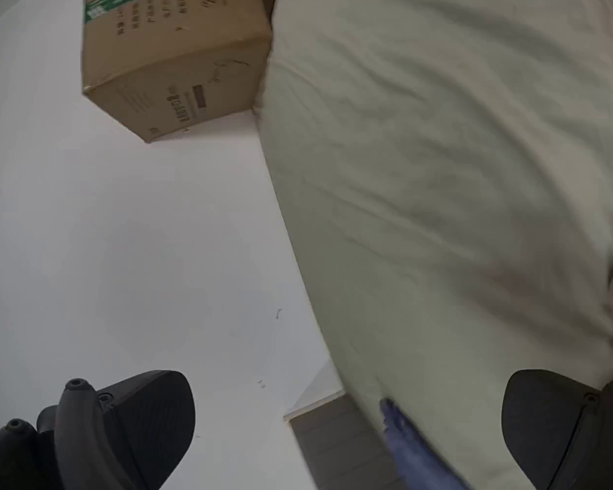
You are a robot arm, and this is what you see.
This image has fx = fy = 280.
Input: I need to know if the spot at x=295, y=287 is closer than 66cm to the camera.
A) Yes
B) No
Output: B)
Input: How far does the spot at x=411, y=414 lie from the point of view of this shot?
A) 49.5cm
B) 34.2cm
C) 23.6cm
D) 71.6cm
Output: A)
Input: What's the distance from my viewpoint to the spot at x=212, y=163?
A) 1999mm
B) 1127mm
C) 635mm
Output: B)
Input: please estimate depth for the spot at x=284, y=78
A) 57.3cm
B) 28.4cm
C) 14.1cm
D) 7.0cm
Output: A)
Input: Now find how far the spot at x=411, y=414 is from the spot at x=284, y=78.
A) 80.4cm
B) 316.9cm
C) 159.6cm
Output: A)
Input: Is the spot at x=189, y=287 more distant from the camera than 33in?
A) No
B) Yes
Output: B)
